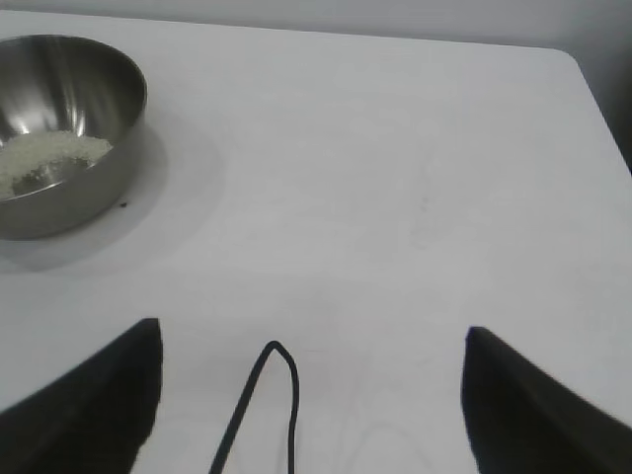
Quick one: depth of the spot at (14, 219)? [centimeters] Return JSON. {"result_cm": 37}
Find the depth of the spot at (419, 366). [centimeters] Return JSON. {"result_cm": 36}
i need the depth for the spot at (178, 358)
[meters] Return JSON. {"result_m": 0.35}
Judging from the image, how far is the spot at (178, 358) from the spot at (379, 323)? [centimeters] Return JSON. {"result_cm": 15}
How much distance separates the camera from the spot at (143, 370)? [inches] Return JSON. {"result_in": 4}
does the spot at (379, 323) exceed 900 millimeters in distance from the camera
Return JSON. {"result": false}
